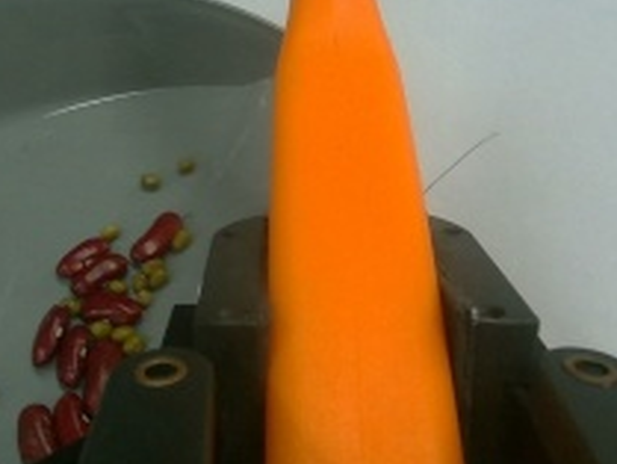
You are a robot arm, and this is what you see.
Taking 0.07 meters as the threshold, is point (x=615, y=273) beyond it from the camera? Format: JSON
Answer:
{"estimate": true}
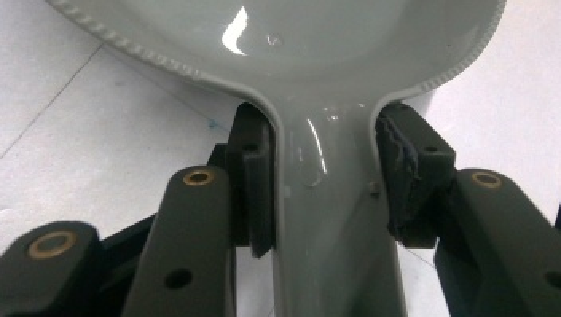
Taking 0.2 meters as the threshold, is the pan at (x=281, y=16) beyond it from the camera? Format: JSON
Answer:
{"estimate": false}
